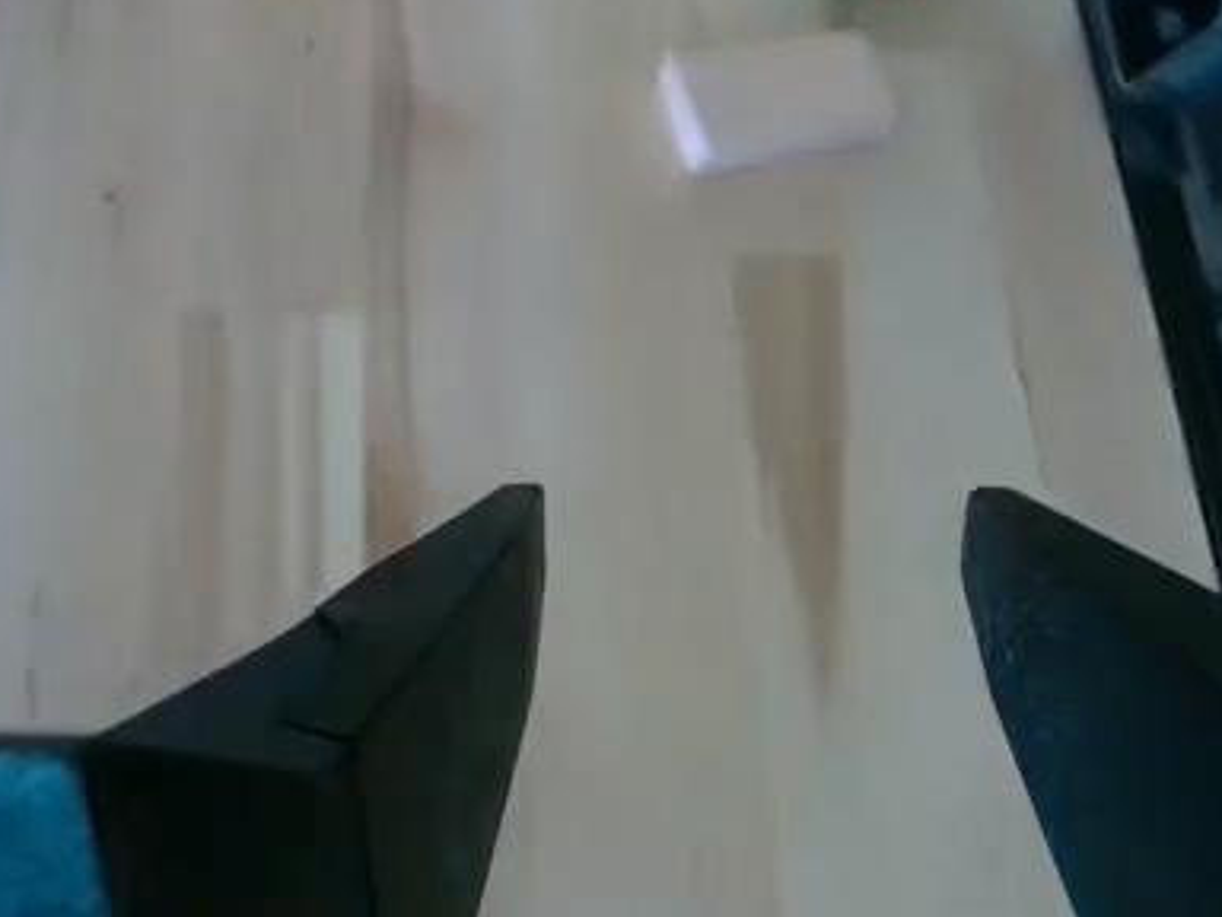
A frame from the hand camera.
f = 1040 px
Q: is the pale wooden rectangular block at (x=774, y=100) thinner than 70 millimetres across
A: yes
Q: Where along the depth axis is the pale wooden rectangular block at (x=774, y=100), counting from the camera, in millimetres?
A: 290 millimetres
